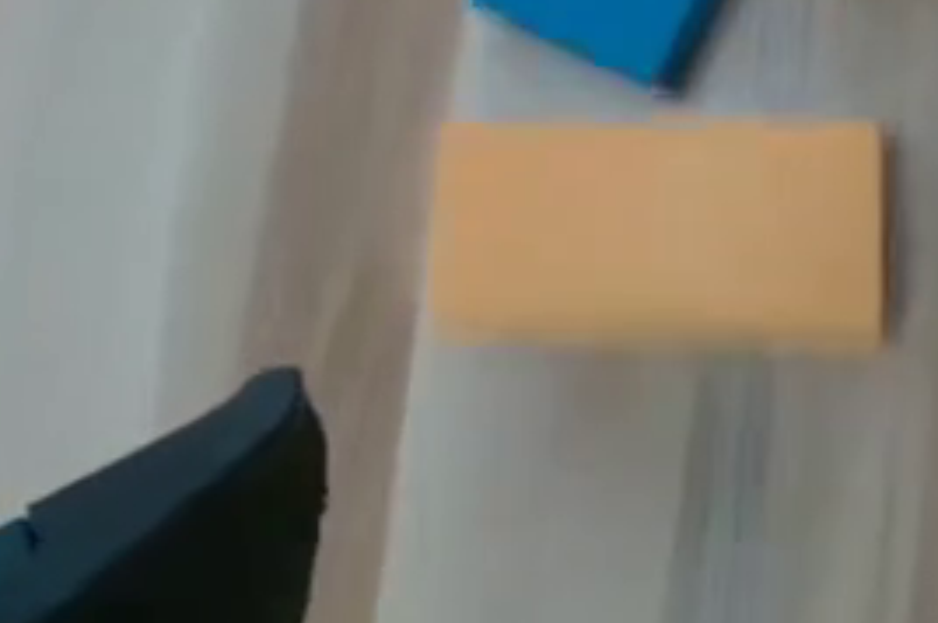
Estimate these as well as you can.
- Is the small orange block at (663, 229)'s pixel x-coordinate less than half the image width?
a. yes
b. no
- b
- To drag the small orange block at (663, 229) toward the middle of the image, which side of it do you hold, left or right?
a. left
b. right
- a
